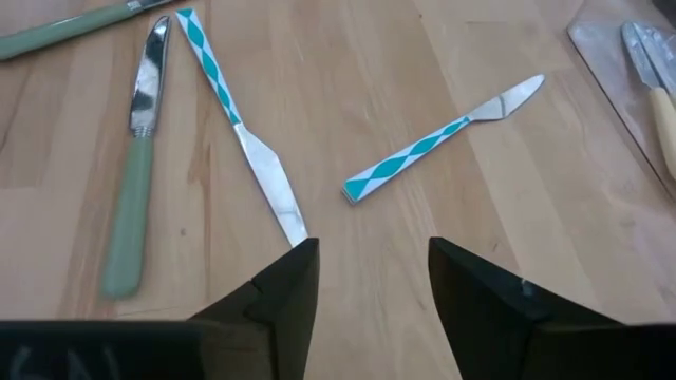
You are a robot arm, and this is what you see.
Let me know the depth of the green knife near (x=130, y=224). (in cm)
That's 18.7 centimeters.
From the camera's point of view, is the point at (x=170, y=241) or the point at (x=573, y=15) farther away?
Looks like the point at (x=573, y=15).
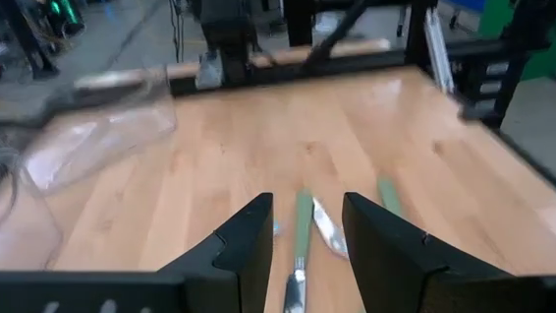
Let me know the depth of the point at (x=219, y=157). (in cm)
That's 46.4 centimeters.
From the camera's point of view, is the green-handled utensil near (x=299, y=234) or the point at (x=327, y=19) farther away?
Looks like the point at (x=327, y=19).
